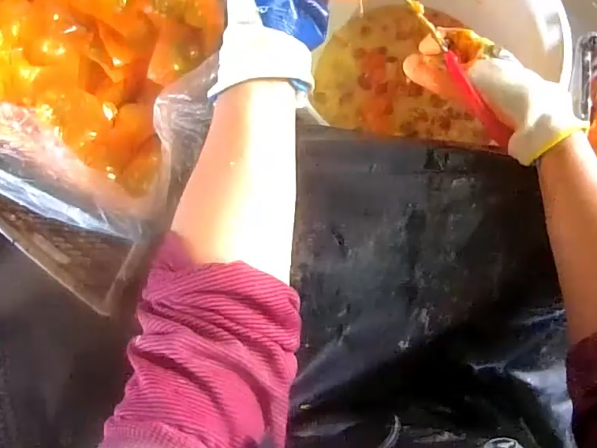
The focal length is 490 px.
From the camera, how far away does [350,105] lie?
67.0 cm

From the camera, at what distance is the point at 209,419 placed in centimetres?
21.6

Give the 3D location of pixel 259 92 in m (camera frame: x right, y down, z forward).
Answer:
(-0.027, -0.089, 0.323)

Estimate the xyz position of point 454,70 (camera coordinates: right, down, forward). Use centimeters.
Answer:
(12.2, -12.0, 35.6)

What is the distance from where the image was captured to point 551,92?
1.080 feet

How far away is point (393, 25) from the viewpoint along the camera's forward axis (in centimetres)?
65.0

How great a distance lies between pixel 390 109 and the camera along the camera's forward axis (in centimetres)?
65.0

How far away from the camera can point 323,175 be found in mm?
360

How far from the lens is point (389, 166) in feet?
1.162

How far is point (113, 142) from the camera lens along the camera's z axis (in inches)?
21.58

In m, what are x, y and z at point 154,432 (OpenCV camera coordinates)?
(-0.067, 0.097, 0.204)

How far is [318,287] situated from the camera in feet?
1.210
